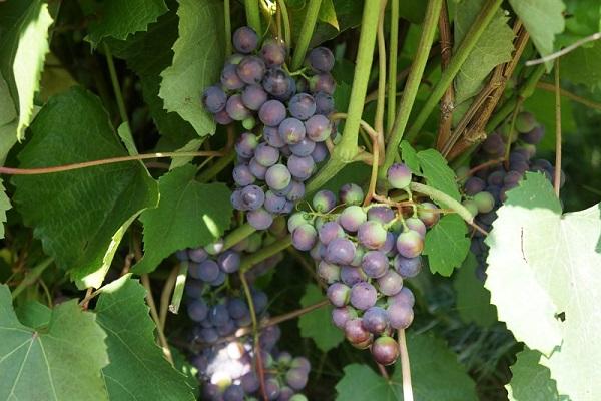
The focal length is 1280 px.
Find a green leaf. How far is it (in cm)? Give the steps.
Pixel: (83, 191)
Endpoints: (67, 91), (93, 286)
Size in pixels = sqrt((93 - 67)**2 + (286 - 91)**2) = 197 px
Physical size ~ 12.0 cm
Distance from the camera = focal length * physical size / size in pixels = 1280 * 12.0 / 197 = 78.0 cm
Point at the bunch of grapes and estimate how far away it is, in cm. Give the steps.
Pixel: (274, 121)
Endpoints: (268, 226), (274, 39)
Size in pixels = sqrt((274 - 268)**2 + (226 - 39)**2) = 187 px
Physical size ~ 10.3 cm
Distance from the camera = focal length * physical size / size in pixels = 1280 * 10.3 / 187 = 70.5 cm
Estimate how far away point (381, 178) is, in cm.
72.1
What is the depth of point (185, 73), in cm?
72.4
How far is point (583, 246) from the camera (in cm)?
70.1
